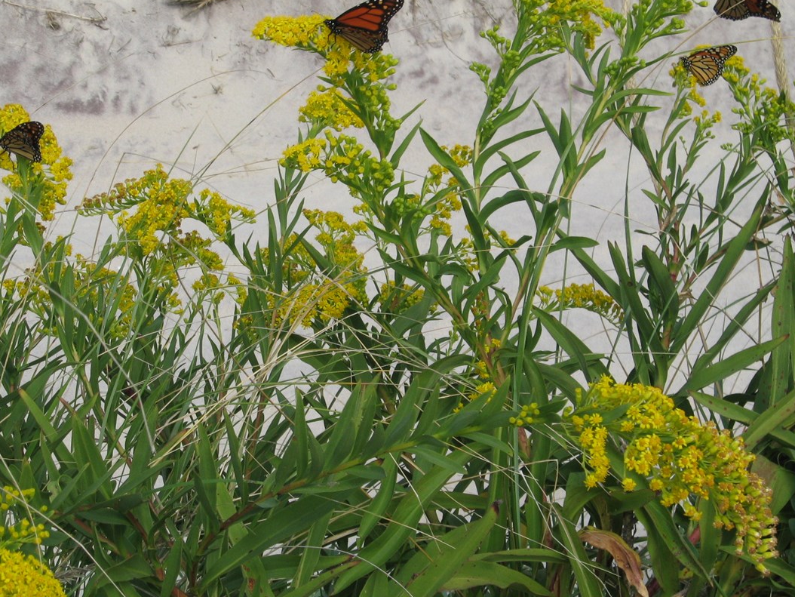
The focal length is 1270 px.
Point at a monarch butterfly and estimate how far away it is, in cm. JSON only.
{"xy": [366, 22], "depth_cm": 101.6}
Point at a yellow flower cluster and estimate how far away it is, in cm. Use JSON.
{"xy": [676, 459], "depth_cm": 89.1}
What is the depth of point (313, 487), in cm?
87.2
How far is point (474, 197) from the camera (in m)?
1.002
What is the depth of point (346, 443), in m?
0.871
